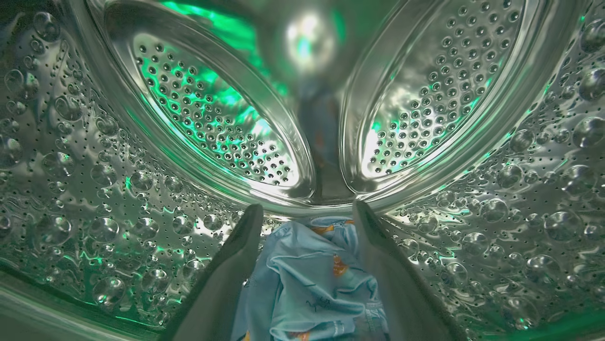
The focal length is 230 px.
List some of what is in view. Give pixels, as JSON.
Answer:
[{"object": "drum", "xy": [71, 189]}]

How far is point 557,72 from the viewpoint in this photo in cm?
19.8
